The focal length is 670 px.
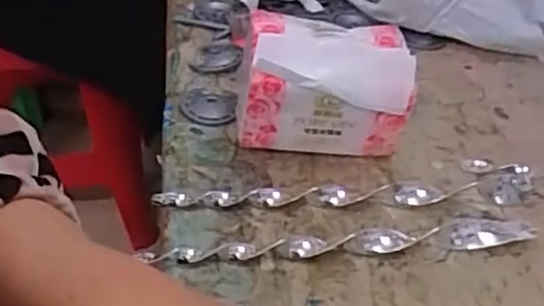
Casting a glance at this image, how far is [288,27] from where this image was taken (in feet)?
1.81

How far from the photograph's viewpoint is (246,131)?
55.4cm

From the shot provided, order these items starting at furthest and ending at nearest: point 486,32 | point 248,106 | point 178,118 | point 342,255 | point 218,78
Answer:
1. point 486,32
2. point 218,78
3. point 178,118
4. point 248,106
5. point 342,255

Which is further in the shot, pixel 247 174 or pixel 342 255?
pixel 247 174

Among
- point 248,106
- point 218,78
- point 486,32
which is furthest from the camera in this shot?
point 486,32

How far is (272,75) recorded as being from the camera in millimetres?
510

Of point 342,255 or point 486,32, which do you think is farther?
point 486,32

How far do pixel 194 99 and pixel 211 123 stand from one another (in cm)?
4.0

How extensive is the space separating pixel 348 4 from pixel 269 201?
396mm

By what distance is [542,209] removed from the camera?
1.817ft

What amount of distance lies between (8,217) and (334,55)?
0.38 metres

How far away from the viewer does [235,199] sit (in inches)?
20.01

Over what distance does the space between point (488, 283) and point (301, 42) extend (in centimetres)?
23.6

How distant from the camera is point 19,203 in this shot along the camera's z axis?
0.22 metres

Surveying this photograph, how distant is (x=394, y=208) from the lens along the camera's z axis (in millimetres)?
527

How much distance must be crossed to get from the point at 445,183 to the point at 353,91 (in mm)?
116

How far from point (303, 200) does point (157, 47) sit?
2.031 feet

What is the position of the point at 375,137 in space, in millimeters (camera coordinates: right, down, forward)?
(87, -13, 566)

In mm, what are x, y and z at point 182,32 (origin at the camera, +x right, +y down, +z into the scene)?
(-101, -135, 749)

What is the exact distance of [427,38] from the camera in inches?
30.84

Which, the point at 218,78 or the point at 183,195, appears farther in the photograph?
the point at 218,78

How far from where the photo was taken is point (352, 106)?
0.54 m

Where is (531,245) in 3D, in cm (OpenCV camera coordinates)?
(19.6, 7.0, 50.8)
